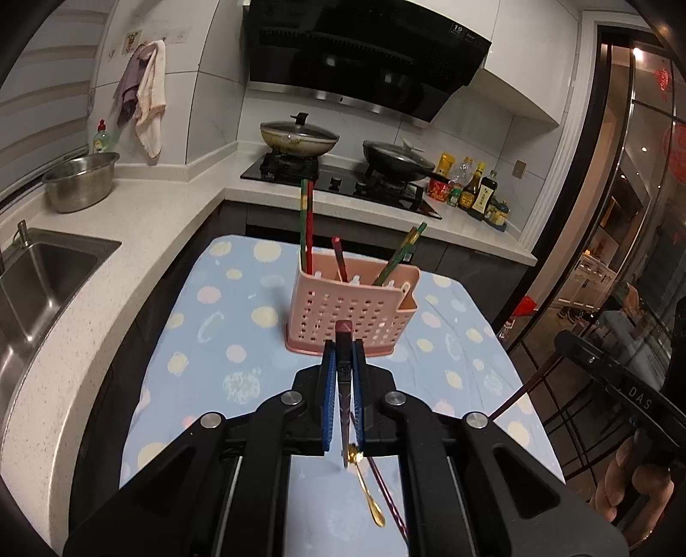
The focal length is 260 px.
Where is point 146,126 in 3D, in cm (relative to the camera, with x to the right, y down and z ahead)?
(-59.5, -45.6, 52.6)

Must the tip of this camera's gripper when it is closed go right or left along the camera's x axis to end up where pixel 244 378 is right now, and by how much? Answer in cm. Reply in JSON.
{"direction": "left", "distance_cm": 13.5}

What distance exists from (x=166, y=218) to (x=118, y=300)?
0.899 ft

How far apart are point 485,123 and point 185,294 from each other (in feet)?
5.25

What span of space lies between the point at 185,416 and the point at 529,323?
52.26 inches

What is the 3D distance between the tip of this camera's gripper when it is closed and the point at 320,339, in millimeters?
260

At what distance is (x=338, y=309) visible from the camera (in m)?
0.35

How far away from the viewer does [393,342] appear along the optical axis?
42.6 cm

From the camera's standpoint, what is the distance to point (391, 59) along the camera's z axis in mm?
756

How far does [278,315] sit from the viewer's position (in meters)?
0.44

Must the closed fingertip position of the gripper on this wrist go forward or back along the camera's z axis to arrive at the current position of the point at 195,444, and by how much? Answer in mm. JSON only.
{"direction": "back", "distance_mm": 78}

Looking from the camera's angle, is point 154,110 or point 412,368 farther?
point 154,110

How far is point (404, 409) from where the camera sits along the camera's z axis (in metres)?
0.07

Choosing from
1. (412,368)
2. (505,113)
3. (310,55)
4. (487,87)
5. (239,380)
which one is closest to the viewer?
(239,380)

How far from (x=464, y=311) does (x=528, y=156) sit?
42.59 inches

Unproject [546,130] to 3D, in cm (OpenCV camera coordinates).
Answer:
(102.7, -74.9, 88.4)

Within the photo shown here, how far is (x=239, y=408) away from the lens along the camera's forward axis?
28.6 centimetres

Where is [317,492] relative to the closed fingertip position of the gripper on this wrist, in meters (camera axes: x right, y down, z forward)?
(-0.030, 0.209, 0.095)

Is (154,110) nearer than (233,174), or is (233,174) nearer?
(154,110)

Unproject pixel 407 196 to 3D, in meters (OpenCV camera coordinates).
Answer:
(0.267, -0.339, 1.044)

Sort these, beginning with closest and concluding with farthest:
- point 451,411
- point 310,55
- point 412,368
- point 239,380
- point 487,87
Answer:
point 239,380 → point 451,411 → point 412,368 → point 310,55 → point 487,87

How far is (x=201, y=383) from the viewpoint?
29.3cm

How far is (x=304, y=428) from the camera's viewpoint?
68 millimetres

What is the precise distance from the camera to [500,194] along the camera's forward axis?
1.26 meters

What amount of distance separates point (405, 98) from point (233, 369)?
122.7 cm

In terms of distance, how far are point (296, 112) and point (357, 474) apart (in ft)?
4.43

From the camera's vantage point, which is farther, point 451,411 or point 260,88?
point 260,88
